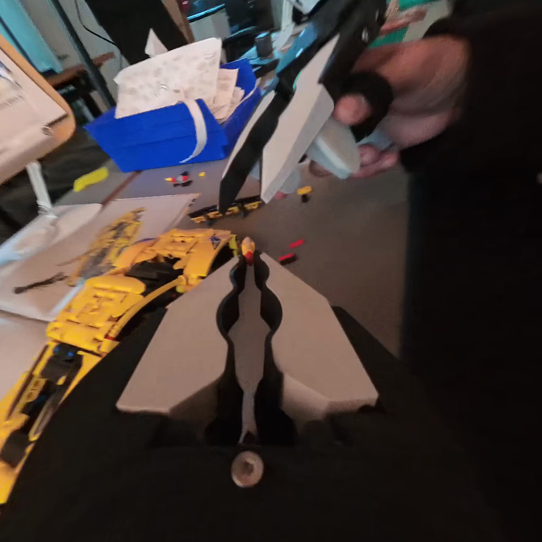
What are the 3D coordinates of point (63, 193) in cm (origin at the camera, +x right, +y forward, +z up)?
(-171.9, 214.8, 63.0)

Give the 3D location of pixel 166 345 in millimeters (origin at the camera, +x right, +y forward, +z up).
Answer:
(-31, 78, -22)

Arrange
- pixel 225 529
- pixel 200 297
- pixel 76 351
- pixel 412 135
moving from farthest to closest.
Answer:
1. pixel 412 135
2. pixel 76 351
3. pixel 200 297
4. pixel 225 529

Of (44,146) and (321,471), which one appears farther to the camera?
(44,146)

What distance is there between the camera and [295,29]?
1.186 meters

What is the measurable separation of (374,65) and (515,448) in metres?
0.222

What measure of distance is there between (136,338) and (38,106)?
500 mm

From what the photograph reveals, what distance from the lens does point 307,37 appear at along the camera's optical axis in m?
0.195

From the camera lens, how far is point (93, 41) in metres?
3.611

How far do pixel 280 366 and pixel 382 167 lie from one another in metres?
0.205

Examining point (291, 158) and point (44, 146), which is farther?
point (44, 146)

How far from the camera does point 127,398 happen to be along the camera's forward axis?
0.062 m

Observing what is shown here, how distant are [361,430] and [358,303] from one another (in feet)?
0.575

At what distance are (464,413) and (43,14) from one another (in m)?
5.290

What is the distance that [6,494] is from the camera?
0.134 metres

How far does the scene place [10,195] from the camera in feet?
8.107

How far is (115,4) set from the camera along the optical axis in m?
1.069

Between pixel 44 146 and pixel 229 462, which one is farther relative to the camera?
pixel 44 146

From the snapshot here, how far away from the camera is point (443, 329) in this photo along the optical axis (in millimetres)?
178

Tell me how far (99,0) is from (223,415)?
1.508 meters

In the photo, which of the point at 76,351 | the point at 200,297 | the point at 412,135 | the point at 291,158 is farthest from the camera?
the point at 412,135

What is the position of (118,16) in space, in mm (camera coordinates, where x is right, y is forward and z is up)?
(-605, 1069, 996)

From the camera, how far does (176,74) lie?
537 millimetres
